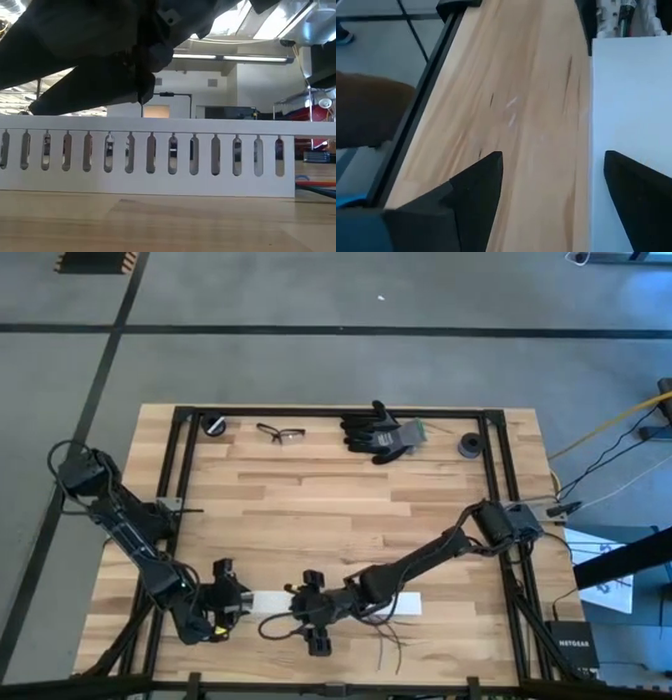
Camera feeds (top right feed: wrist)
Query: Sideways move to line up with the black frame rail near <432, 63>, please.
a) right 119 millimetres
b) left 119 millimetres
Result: b) left 119 millimetres
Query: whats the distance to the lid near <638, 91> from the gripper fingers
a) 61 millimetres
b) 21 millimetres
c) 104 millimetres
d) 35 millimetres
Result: a) 61 millimetres
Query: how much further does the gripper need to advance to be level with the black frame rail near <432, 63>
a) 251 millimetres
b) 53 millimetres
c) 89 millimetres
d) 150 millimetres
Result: d) 150 millimetres
